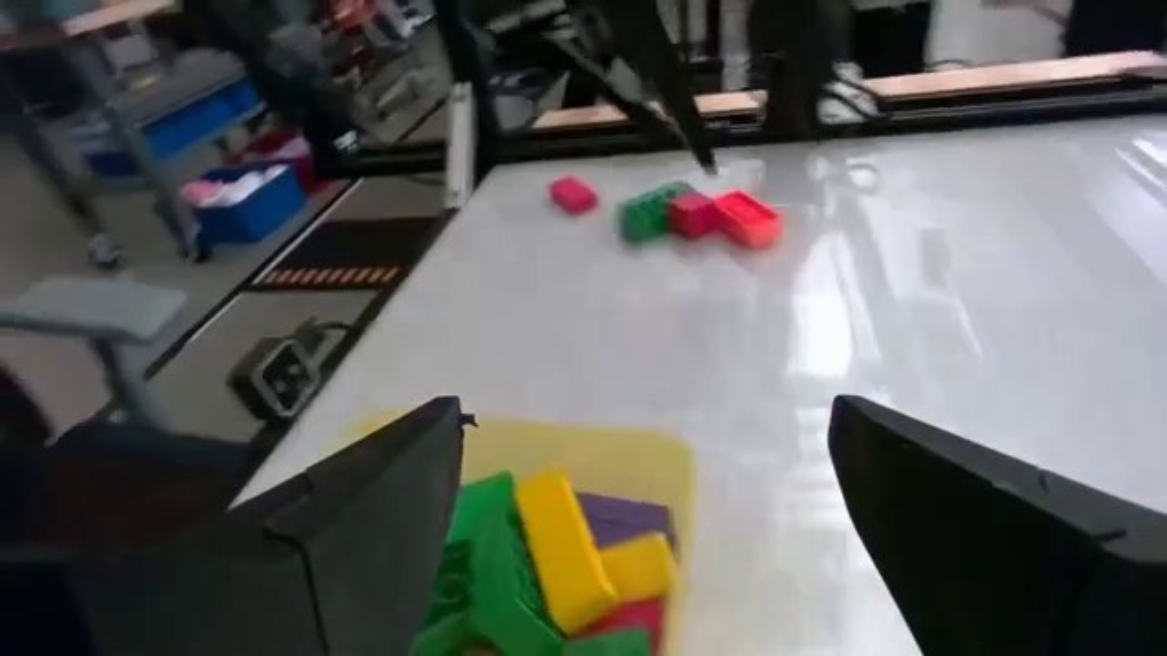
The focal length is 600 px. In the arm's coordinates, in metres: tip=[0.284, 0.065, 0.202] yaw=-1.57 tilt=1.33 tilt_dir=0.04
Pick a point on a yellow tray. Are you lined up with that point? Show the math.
Yellow tray: at (622, 463)
Going straight down, the gripper lands: below the image
Error right in the image ≈ -0.014 m
Error up in the image ≈ 0.126 m
Image right, in the arm's axes = (cos(yaw), sin(yaw)) = (cos(-1.57), sin(-1.57)) = (0.001, -1.000)
Image up, in the arm's axes = (-sin(yaw), cos(yaw)) = (1.000, 0.001)
Move = error right * image right + error up * image up = -0.014 * (0.001, -1.000) + 0.126 * (1.000, 0.001) = (0.126, 0.014) m
New position = tip + move = (0.284, 0.065) + (0.126, 0.014) = (0.410, 0.079) m
Length of the move = sqrt(0.126^2 + 0.014^2) = 0.127 m
Lined up (within 0.02 m)? 0.127 >= 0.02, so no
